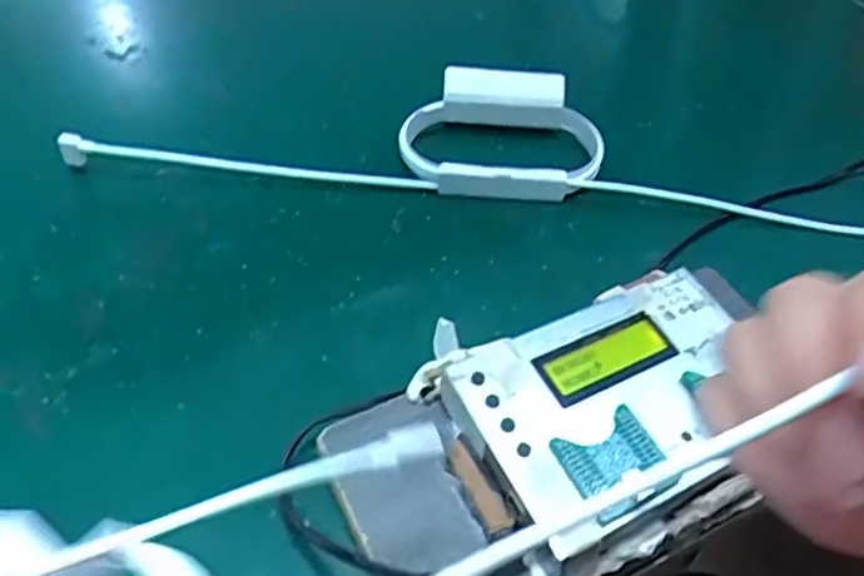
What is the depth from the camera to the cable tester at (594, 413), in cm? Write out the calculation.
Edge pixels: (476, 454), (743, 297)
True span across the view ~ 14.5 cm
Apparent span = sqrt((743 - 476)**2 + (454 - 297)**2) = 310 px
Focal length ~ 740 px
Depth = focal length * true span / apparent span = 740 * 14.5 / 310 = 34.6 cm
